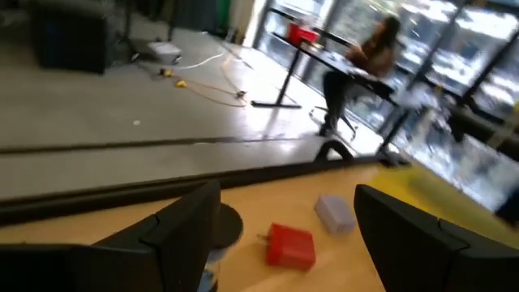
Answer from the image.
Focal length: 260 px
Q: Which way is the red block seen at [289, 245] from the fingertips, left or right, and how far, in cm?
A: 2.3 cm right
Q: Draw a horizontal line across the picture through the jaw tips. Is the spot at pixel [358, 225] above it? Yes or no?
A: no
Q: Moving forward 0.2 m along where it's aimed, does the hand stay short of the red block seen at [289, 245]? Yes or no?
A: no
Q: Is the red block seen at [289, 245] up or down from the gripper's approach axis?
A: down
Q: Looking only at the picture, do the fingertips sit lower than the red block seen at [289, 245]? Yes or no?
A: no
